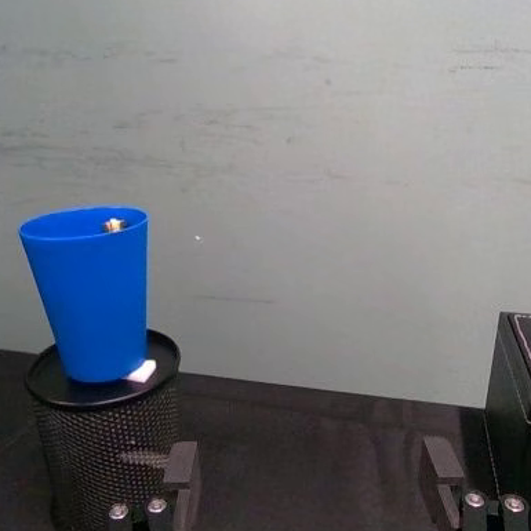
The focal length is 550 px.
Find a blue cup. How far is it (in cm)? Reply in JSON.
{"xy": [91, 269], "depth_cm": 24.9}
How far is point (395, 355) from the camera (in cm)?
76.7
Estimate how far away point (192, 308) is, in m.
0.813
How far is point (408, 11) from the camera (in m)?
0.623
